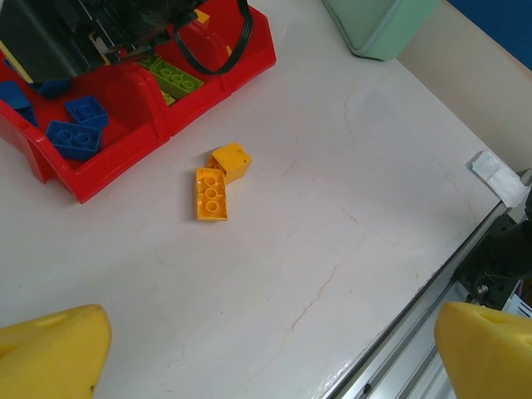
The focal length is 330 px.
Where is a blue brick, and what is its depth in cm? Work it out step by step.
Pixel: (76, 141)
Opposite edges: (69, 159), (75, 124)
Size in the image = sqrt((75 - 69)**2 + (159 - 124)**2) = 36 px
Physical size ~ 3.7 cm
Depth = focal length * physical size / size in the image = 330 * 3.7 / 36 = 33.9 cm
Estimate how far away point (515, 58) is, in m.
0.629
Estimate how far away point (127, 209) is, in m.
0.329
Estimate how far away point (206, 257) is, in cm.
33.2
